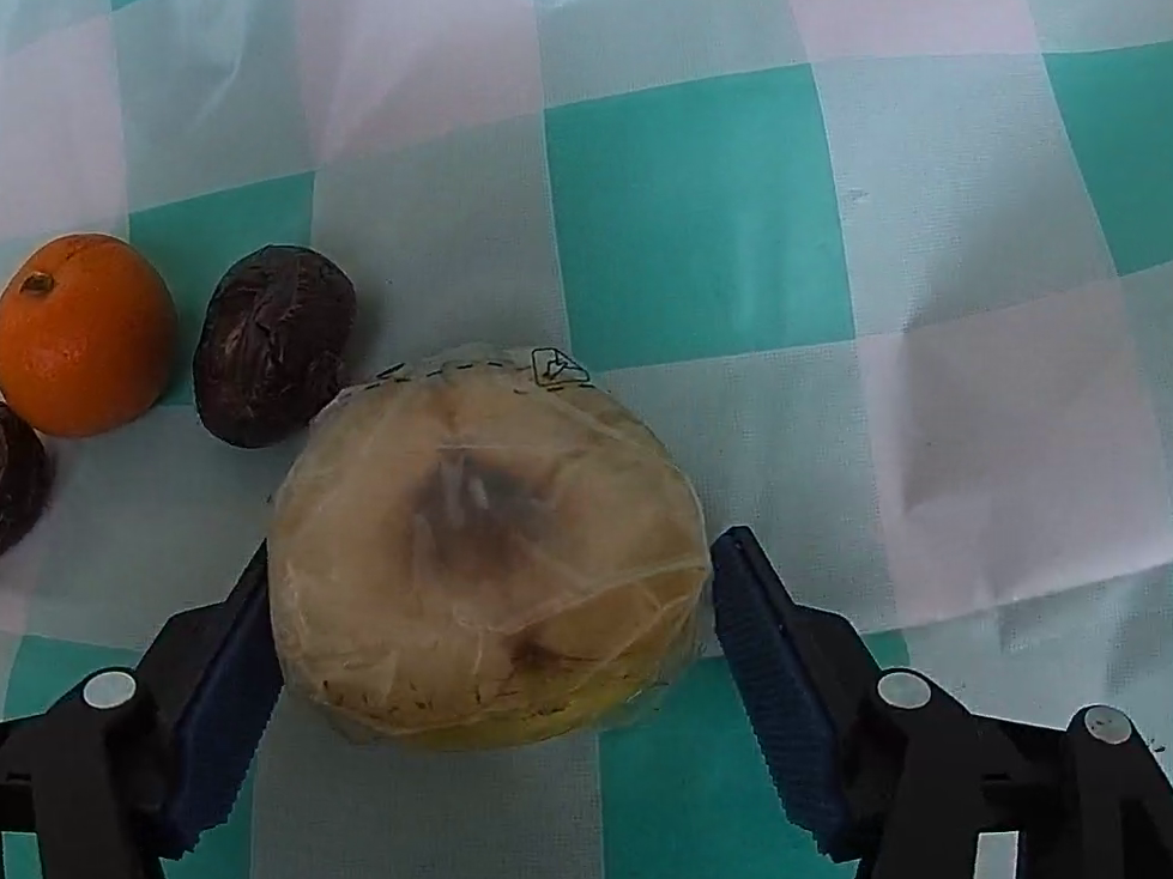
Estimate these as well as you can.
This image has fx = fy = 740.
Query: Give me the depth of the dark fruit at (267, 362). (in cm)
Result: 12.9
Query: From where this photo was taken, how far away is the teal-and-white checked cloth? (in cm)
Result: 13.5
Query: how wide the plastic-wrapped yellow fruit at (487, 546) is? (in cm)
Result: 6.0
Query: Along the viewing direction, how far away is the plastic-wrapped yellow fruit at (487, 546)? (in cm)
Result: 9.4
